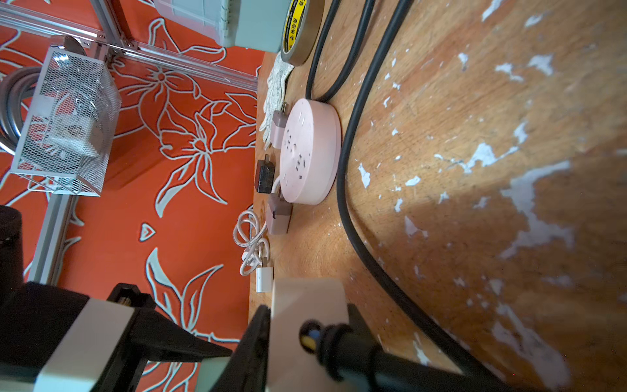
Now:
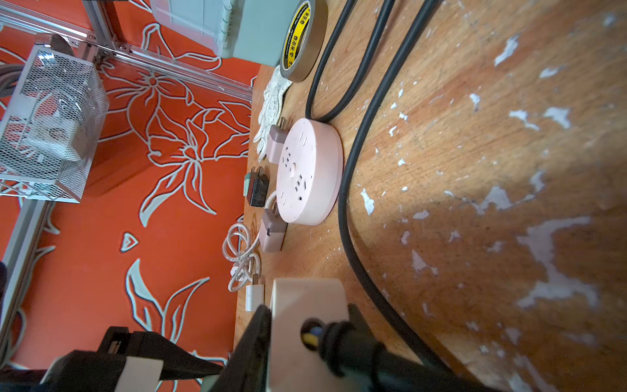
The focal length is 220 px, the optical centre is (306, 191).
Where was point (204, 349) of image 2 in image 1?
[221, 331]
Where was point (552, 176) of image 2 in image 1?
[535, 126]
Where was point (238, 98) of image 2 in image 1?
[244, 89]
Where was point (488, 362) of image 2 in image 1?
[473, 313]
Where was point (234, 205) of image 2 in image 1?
[244, 195]
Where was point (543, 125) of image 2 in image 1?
[527, 75]
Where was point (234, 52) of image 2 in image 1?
[235, 40]
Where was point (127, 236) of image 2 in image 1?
[145, 227]
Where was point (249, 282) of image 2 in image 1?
[259, 266]
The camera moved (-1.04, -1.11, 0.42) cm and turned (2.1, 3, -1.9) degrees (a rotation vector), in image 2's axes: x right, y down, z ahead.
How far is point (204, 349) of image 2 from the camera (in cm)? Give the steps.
Match in image 1: (221, 331)
Lens distortion: small, but non-square pixels can throw off triangulation
Depth by eye ≈ 53.9 cm
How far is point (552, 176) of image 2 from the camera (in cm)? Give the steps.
Match in image 1: (535, 126)
Lens distortion: small
With the camera's turn undone = (535, 126) rotated by (-2.1, -3, 1.9) degrees = (512, 145)
Disparity in x = 512 - 552 = -40 px
Pixels from centre = 512 - 306 = 206 px
Depth = (focal length · move right - pixels from centre · move ahead) / disparity = (220 · (-1.04) - 206 · 0.42) / (-40) = (-228.8 - 86.52) / (-40) = -315.32 / (-40) = 7.9 cm
